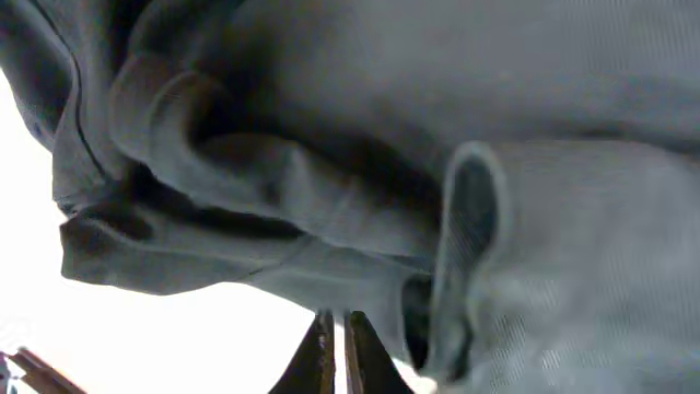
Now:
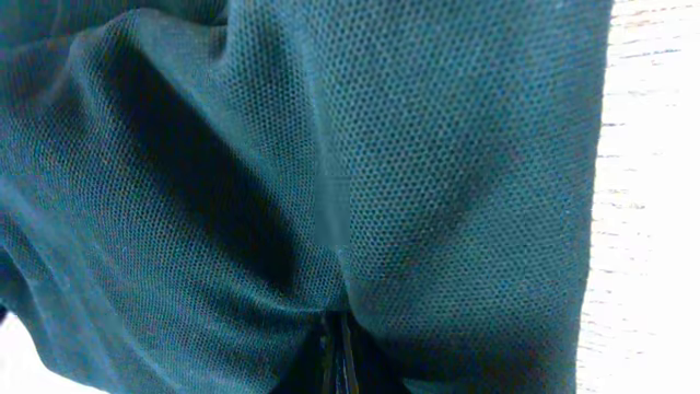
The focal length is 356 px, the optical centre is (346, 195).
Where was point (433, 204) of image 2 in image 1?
out of view
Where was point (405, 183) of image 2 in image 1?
out of view
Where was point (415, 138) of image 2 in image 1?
out of view
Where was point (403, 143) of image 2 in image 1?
out of view
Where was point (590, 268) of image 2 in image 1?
out of view
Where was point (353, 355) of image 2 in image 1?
on the gripper
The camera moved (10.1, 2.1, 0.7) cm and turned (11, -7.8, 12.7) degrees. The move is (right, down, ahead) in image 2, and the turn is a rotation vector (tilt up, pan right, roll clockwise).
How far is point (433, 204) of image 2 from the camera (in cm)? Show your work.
In image 1: out of view, so can't triangulate
Estimated depth: about 6.7 cm
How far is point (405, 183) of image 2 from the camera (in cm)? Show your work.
In image 1: out of view, so can't triangulate
Estimated depth: about 6.7 cm
